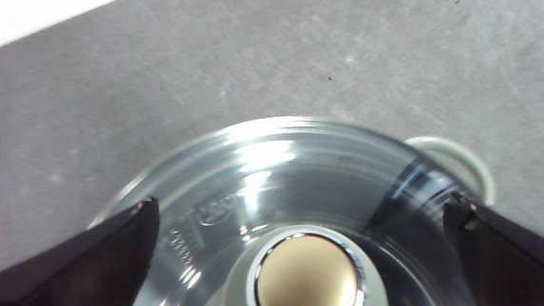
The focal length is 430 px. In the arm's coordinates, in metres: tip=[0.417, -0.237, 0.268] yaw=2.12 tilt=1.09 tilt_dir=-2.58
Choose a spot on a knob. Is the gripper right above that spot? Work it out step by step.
Knob: pixel (306, 287)
Spot straight below the gripper: (310, 299)
Error right in the image ≈ -0.001 m
Error up in the image ≈ 0.005 m
Image right, in the arm's axes = (cos(yaw), sin(yaw)) = (cos(2.12), sin(2.12)) = (-0.522, 0.853)
Image up, in the arm's axes = (-sin(yaw), cos(yaw)) = (-0.853, -0.522)
Move = error right * image right + error up * image up = -0.001 * (-0.522, 0.853) + 0.005 * (-0.853, -0.522) = (-0.004, -0.003) m
Target = tip + move = (0.417, -0.237) + (-0.004, -0.003) = (0.413, -0.240) m
Distance to move = sqrt((-0.004)^2 + (-0.003)^2) = 0.005 m
Lined up (within 0.02 m)? 0.005 < 0.02, so yes
